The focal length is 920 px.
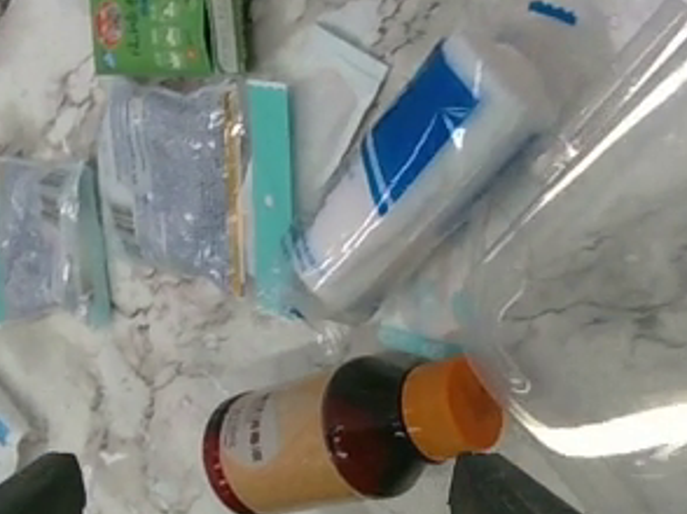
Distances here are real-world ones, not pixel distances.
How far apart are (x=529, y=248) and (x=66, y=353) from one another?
0.235 meters

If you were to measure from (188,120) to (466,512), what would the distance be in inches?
8.18

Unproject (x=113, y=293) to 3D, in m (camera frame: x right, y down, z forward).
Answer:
(-0.097, 0.015, 0.384)

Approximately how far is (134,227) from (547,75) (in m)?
0.165

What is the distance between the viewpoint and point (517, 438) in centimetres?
28.3

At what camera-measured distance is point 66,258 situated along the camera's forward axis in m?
0.371

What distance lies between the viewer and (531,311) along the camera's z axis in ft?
0.891

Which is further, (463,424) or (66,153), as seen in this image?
(66,153)

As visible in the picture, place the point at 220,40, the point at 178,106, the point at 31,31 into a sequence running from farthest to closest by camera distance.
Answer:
the point at 31,31 > the point at 178,106 > the point at 220,40

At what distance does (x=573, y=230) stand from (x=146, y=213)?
6.22 inches

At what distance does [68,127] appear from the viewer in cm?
37.8

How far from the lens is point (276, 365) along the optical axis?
337 mm

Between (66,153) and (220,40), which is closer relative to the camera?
(220,40)

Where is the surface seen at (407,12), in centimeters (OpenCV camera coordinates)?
(1.8, -7.0, 27.7)

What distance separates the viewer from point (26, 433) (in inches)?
16.96

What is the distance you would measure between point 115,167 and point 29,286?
0.083 metres

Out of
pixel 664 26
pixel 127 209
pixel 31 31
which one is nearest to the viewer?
pixel 664 26

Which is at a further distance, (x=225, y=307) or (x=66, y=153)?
(x=66, y=153)

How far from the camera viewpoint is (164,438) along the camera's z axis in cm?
38.4

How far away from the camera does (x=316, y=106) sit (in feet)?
0.967

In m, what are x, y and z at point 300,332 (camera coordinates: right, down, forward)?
(-0.015, 0.027, 0.327)

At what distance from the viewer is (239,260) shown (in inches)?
12.68

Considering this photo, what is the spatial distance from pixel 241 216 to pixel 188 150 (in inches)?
1.14
